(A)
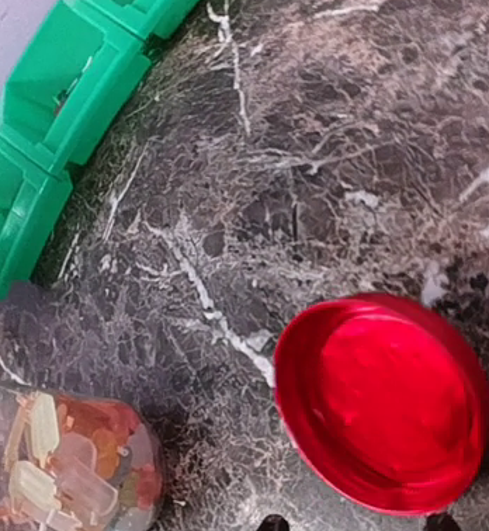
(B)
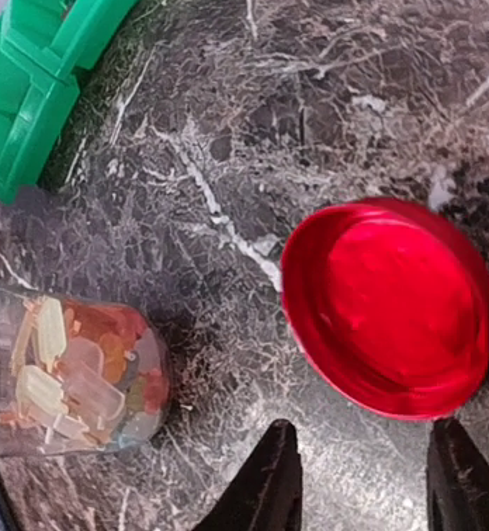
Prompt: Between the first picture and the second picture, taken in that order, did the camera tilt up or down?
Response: down

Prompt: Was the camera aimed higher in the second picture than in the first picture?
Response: no

